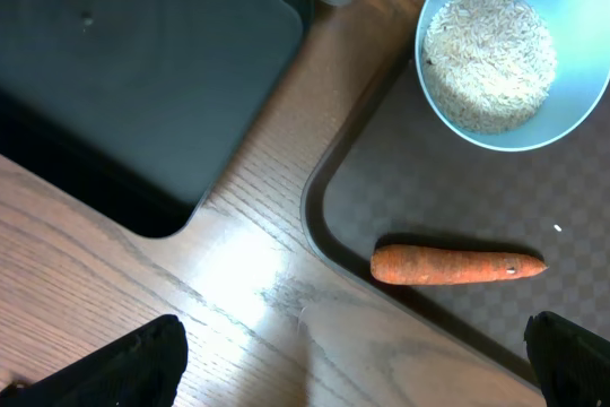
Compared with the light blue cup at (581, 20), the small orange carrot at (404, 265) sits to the left in the photo.
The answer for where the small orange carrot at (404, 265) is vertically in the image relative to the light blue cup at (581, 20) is down.
